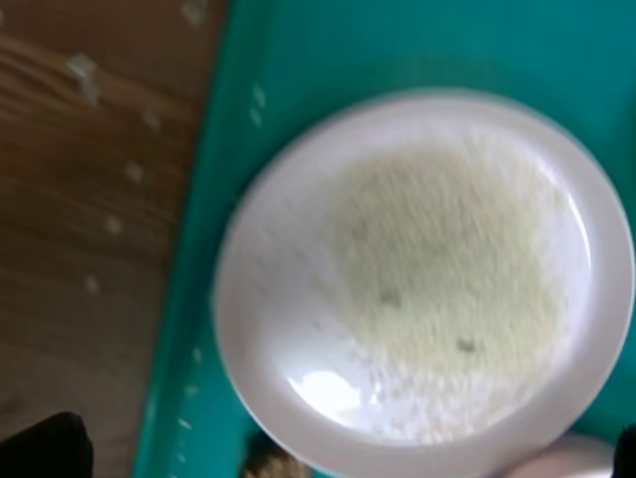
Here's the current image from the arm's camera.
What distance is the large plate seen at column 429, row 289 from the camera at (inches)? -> 9.6in
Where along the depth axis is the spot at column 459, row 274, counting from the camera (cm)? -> 24.2cm
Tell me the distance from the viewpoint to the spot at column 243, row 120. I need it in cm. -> 23.3cm
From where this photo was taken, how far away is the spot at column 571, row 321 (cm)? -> 25.4cm
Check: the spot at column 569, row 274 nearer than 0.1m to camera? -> nope
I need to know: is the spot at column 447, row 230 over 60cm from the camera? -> nope
